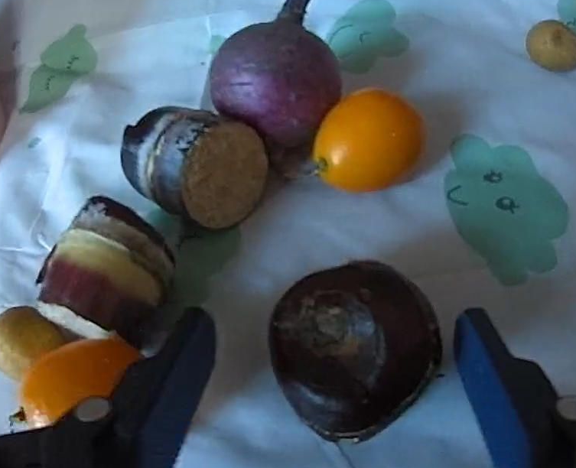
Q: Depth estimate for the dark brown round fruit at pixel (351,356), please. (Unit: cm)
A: The depth is 10.3 cm.
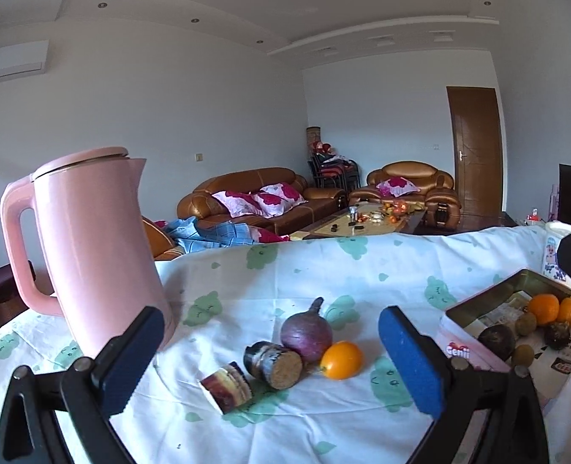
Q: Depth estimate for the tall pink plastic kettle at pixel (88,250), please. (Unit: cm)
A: The depth is 19.8 cm.
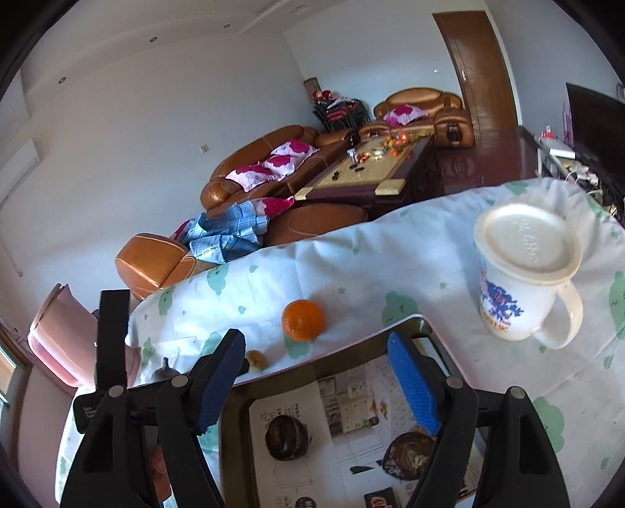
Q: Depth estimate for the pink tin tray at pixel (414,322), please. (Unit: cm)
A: The depth is 18.9 cm.
